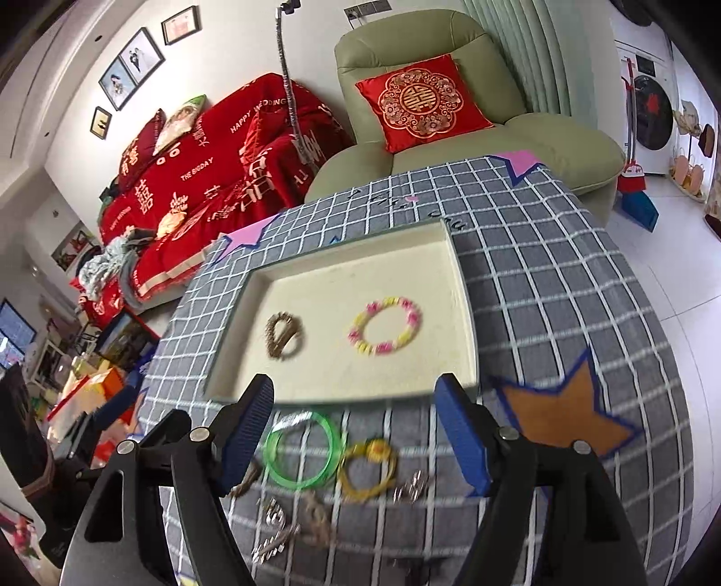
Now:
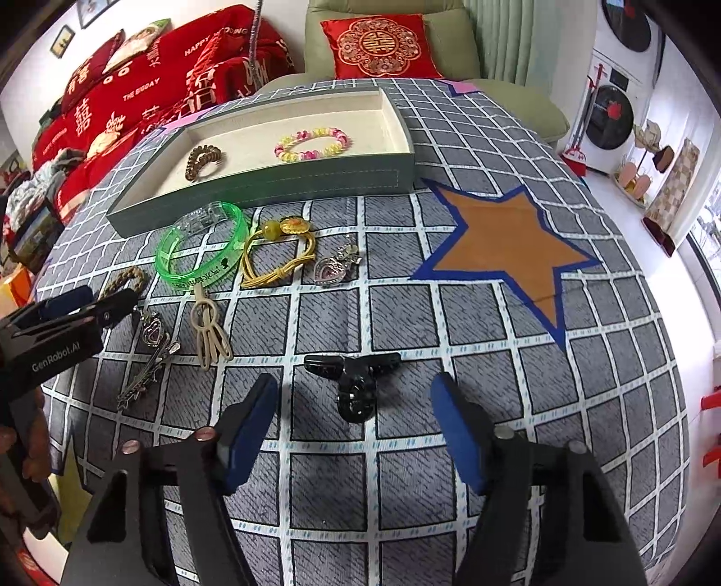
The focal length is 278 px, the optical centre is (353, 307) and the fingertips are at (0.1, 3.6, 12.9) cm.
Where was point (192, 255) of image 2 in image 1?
[295, 455]
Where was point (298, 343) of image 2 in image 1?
[383, 541]
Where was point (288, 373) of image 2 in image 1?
[377, 557]
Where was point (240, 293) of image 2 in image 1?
[341, 499]
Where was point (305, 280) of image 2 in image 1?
[389, 495]
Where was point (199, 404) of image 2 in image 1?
[318, 567]
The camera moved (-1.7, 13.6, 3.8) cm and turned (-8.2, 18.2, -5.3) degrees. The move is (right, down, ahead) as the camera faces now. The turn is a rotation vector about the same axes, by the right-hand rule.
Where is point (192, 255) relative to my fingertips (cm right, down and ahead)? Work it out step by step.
Same point in image 1: (295, 455)
Lens distortion: too large to triangulate
Estimated depth: about 18.0 cm
Right of the camera: about -12.0 cm
Down from the camera: about -3.9 cm
From the fingertips = (right, down, depth) - fingertips = (-12.0, -3.9, 18.0) - (0.1, 3.6, 12.9) = (-12.1, -7.5, 5.1) cm
Between the fingers? no
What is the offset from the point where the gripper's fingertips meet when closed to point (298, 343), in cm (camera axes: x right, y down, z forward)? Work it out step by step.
Same point in image 1: (383, 541)
Lens distortion: too large to triangulate
Estimated depth: about 13.9 cm
Right of the camera = (x - centre x) * depth / focal length = (298 - 353) * 13.9 / 278 = -2.8 cm
Down from the camera = (y - centre y) * depth / focal length = (343 - 307) * 13.9 / 278 = 1.8 cm
From the fingertips = (right, down, depth) - fingertips = (-2.8, 1.8, 13.9) - (0.1, 3.6, 12.9) = (-2.9, -1.8, 1.0) cm
Between the fingers? maybe
